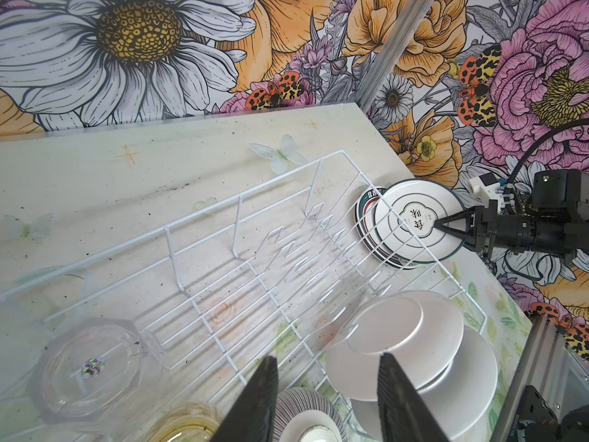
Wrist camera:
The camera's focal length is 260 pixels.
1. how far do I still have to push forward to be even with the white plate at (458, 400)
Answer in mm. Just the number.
94
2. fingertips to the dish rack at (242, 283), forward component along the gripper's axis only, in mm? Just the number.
237
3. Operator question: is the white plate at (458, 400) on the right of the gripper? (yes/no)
yes
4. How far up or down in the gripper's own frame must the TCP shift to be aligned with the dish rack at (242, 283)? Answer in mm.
152 down
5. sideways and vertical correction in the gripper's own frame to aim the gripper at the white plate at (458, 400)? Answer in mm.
130 right, 176 down
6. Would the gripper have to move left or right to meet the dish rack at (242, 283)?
left
